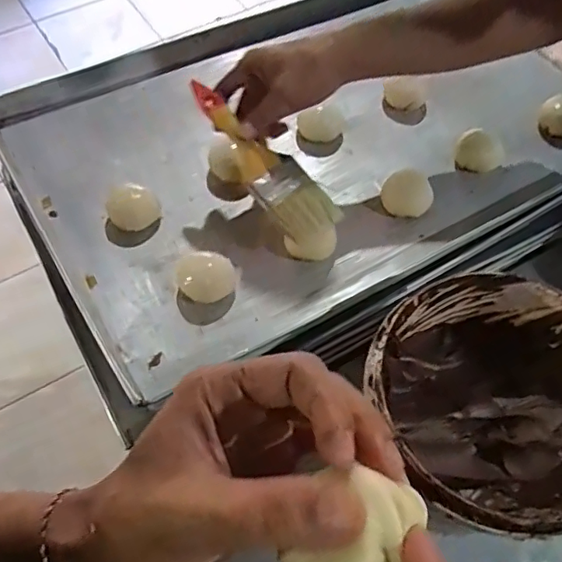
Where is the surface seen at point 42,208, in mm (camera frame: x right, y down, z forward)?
(-264, -78, 623)

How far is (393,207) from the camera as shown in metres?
0.630

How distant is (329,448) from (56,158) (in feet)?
2.035

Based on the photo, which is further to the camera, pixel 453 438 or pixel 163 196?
pixel 163 196

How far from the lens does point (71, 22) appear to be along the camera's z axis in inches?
97.93

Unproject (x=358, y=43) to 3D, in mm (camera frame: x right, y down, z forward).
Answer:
(75, -225, 546)

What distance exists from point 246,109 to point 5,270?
1.413 metres

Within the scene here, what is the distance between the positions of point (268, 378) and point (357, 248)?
1.366 ft

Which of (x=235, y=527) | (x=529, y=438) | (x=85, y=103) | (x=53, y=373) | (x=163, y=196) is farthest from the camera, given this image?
(x=53, y=373)

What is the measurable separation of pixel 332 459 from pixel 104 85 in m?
0.683

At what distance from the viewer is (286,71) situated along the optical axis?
21.46 inches

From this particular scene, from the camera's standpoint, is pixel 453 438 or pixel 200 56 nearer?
pixel 453 438

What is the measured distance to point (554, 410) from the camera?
483 mm

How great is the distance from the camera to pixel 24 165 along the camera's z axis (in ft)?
2.223

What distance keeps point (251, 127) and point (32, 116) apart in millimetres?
316

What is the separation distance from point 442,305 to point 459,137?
248 mm

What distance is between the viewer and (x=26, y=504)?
240mm

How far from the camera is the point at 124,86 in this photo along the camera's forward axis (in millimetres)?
743

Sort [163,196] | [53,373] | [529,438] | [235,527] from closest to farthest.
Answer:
[235,527] < [529,438] < [163,196] < [53,373]

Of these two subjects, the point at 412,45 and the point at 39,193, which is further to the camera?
the point at 39,193

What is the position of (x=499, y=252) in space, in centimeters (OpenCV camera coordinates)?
(27.9, -3.6, 70.1)

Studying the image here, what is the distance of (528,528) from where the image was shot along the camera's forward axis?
38.2cm

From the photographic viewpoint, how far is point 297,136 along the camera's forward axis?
0.705 meters
